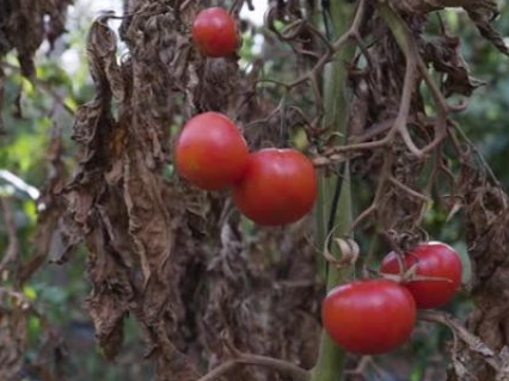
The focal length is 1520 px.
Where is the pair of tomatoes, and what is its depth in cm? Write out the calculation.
Position in the image: (391, 299)
Endpoints: (331, 337), (459, 256)
Size in the image = √((459 − 331)² + (337 − 256)²) = 151 px
Actual size ≈ 9.6 cm
Depth = focal length × actual size / size in the image = 1520 × 9.6 / 151 = 96.6 cm
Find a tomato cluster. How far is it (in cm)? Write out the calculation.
Position in the image: (230, 153)
Endpoints: (194, 19), (275, 225)
Size in the image = √((275 − 194)² + (225 − 19)²) = 221 px
Actual size ≈ 14.0 cm
Depth = focal length × actual size / size in the image = 1520 × 14.0 / 221 = 96.3 cm
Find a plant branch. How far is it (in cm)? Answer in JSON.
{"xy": [230, 366], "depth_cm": 104.1}
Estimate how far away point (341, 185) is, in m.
1.078
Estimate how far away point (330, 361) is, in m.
1.066
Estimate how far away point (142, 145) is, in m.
1.083
